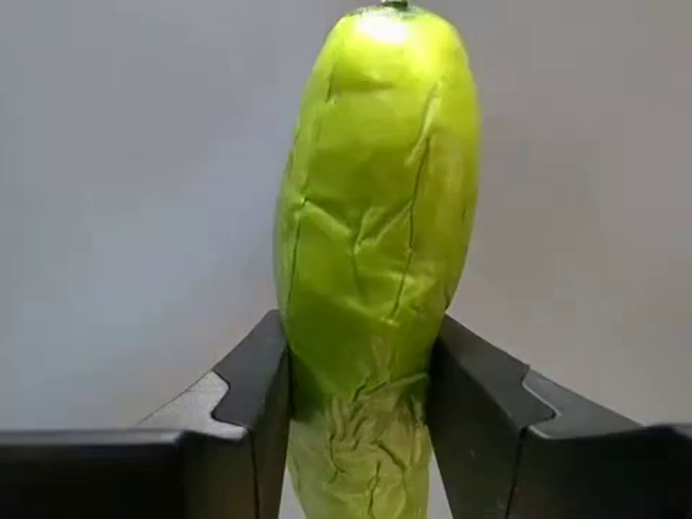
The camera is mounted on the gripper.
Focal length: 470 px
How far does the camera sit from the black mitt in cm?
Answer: Not in frame.
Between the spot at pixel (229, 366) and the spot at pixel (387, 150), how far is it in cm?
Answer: 4.2
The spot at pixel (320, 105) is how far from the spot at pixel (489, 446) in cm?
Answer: 5.7
